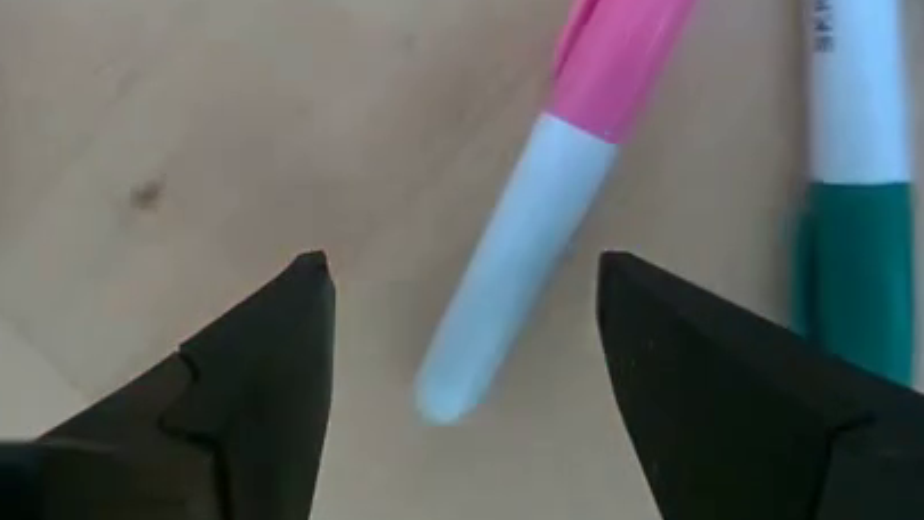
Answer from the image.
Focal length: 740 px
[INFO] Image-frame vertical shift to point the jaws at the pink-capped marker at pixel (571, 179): up
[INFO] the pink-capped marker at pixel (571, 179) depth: 4 inches
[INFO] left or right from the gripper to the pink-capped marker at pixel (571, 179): right
